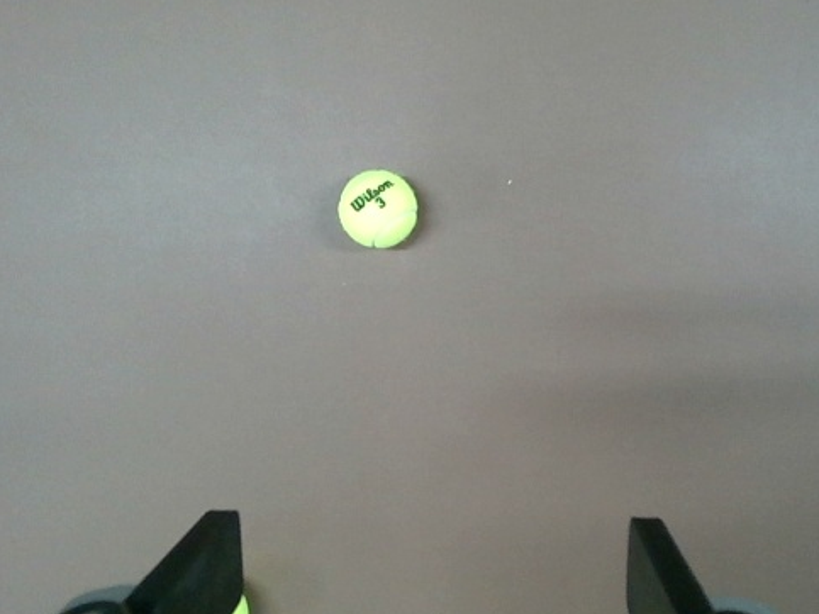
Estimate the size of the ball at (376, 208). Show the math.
True size ≈ 6.5 cm
Edge pixels: (339, 208), (416, 208)
Apparent size = 416 - 339 = 77 px
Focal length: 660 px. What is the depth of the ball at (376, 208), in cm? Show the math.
Distance = focal length × true size / apparent size = 660 × 6.5 / 77 = 55.7 cm
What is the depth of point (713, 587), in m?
0.66
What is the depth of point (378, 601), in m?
0.66
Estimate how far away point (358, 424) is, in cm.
63.7
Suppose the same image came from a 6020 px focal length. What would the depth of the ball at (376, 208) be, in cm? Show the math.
Distance = focal length × true size / apparent size = 6020 × 6.5 / 77 = 508.2 cm
